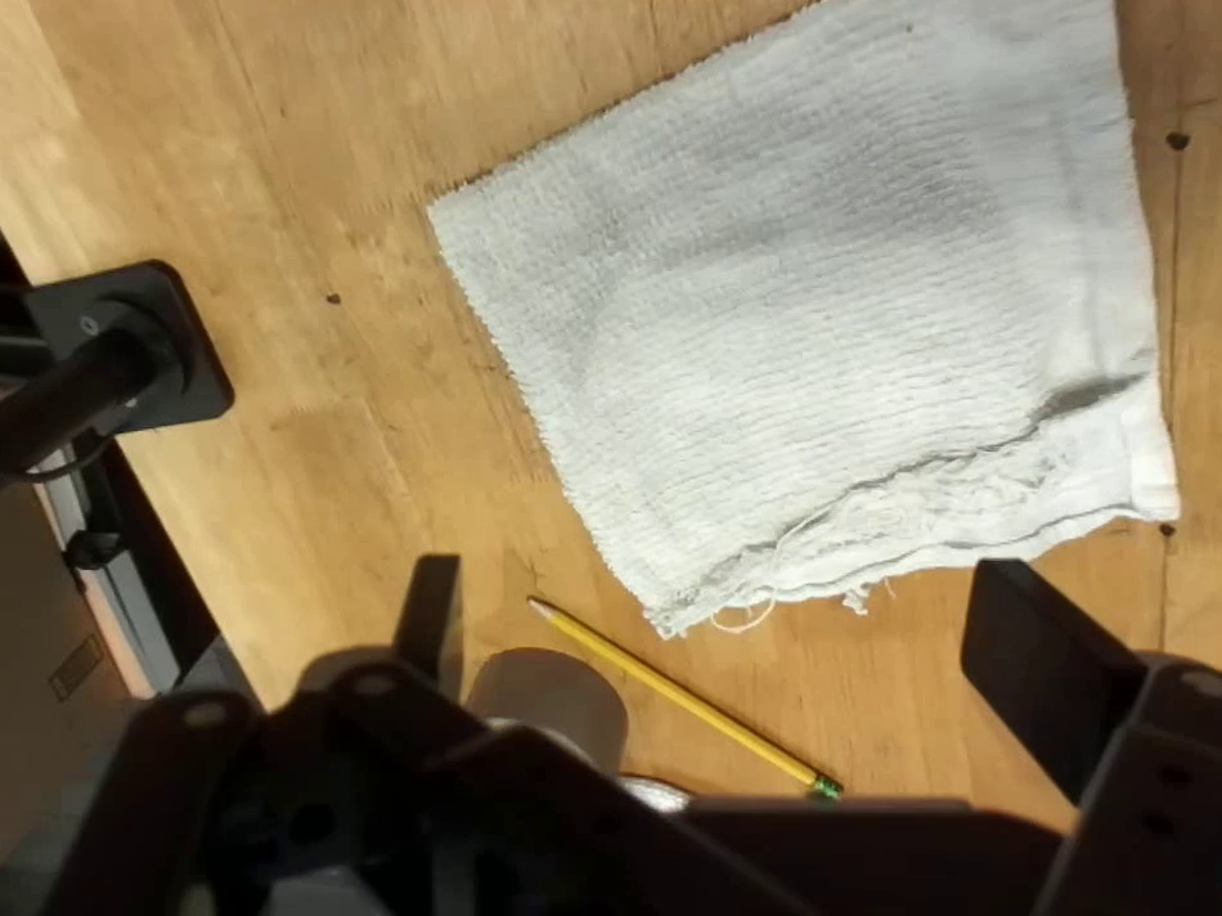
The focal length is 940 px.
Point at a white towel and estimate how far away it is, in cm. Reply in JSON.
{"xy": [807, 270], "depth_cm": 32.8}
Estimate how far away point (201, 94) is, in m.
0.366
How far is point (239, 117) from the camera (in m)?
0.367
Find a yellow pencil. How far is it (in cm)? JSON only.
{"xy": [571, 628], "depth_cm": 44.8}
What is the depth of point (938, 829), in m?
0.093
